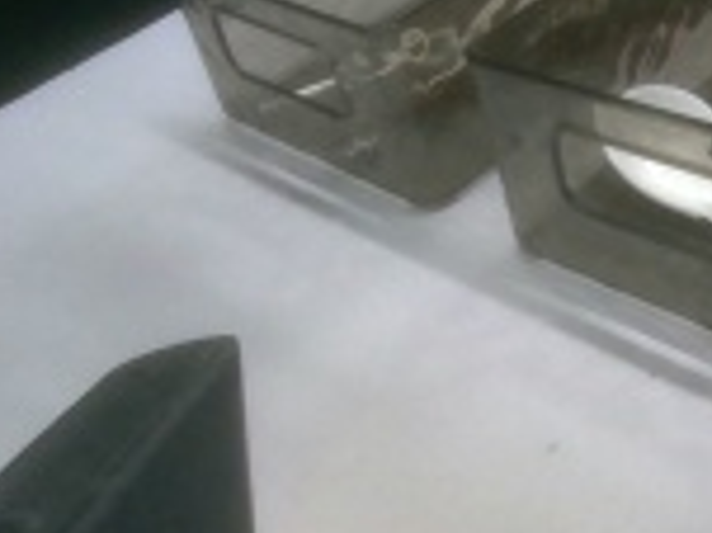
How far is pixel x=304, y=120 located from pixel x=205, y=205?
A. 113 mm
B. 232 mm
C. 55 mm
D. 477 mm
Answer: C
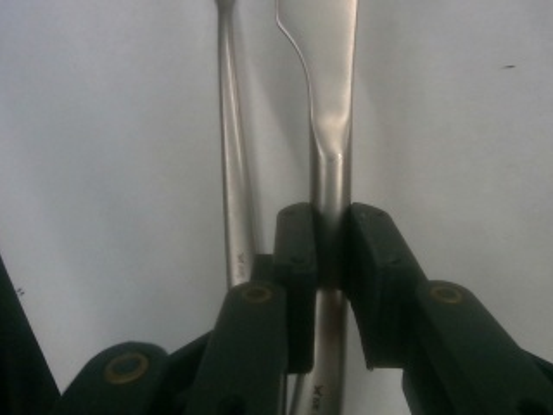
How far is pixel x=9, y=175 located from pixel x=139, y=260?
A. 19 mm
B. 34 mm
C. 11 mm
D. 60 mm
Answer: D
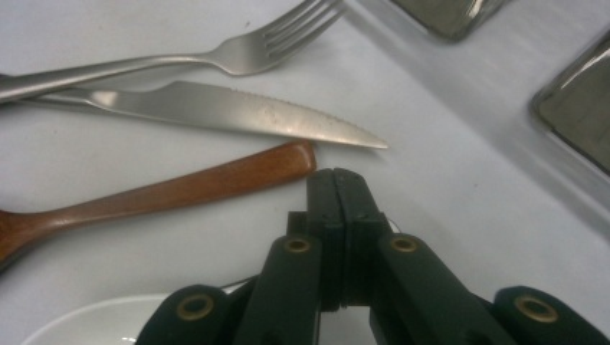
How far is pixel x=56, y=145 located from pixel x=190, y=184?
A. 49 mm
B. 34 mm
C. 24 mm
D. 69 mm
Answer: D
